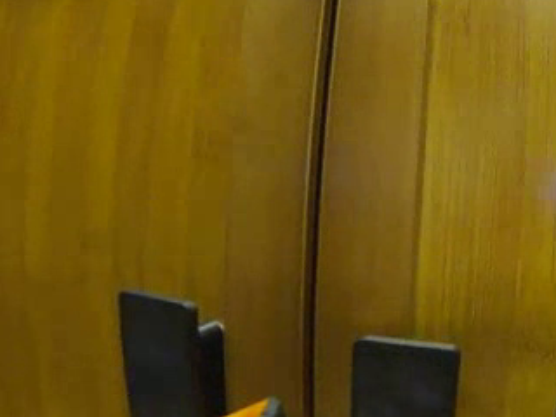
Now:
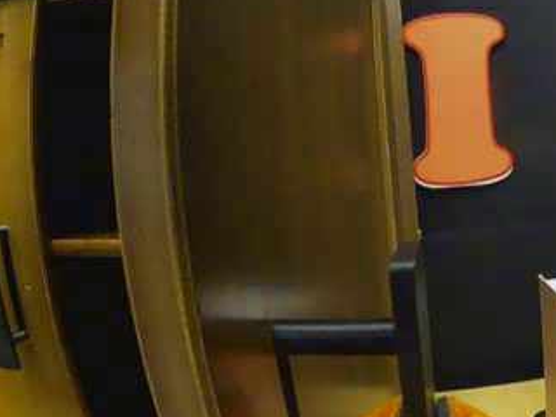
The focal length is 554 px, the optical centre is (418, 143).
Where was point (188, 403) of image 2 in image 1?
moved
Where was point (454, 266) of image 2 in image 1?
out of view
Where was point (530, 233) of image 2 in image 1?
out of view
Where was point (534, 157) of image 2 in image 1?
out of view
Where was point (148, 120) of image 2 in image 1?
moved
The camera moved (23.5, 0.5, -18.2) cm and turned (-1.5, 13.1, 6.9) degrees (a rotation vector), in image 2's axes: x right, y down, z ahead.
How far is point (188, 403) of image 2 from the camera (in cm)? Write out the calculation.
Match in image 1: it moved, so can't triangulate
Depth by eye ~ 10.1 cm
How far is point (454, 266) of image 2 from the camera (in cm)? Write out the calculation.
Match in image 1: out of view, so can't triangulate
Depth by eye ~ 93.3 cm
